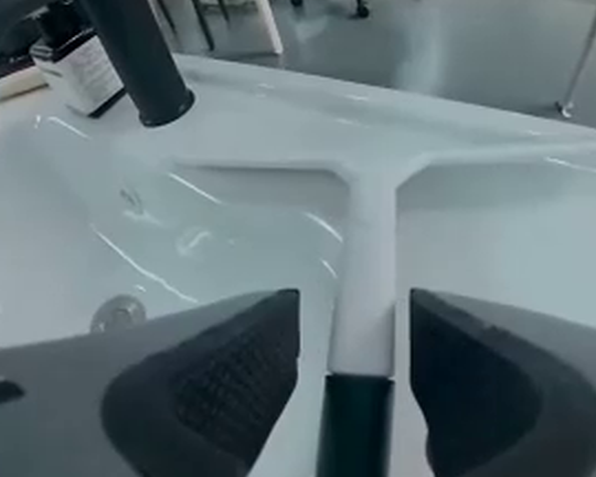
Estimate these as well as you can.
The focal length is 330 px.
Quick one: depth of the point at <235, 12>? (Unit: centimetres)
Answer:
~142.9 centimetres
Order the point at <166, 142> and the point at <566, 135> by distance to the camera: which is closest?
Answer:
the point at <566, 135>
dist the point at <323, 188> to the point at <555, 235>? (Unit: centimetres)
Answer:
~11.7 centimetres
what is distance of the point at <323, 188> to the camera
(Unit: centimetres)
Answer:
~17.7 centimetres
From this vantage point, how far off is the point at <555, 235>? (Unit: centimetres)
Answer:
~12.9 centimetres
